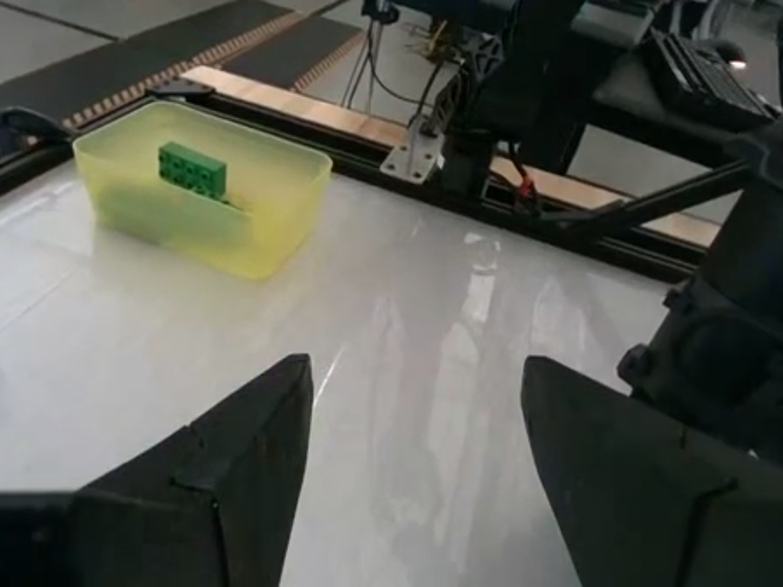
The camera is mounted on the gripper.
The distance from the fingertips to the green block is 437mm.
